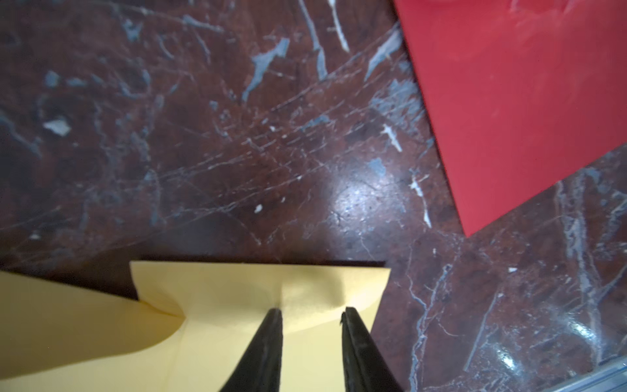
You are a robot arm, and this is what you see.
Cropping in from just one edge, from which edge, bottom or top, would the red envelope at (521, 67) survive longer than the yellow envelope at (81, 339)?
Bottom
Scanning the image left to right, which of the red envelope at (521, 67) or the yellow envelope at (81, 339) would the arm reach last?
The red envelope
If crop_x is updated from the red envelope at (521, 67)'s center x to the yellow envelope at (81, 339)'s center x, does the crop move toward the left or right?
Left
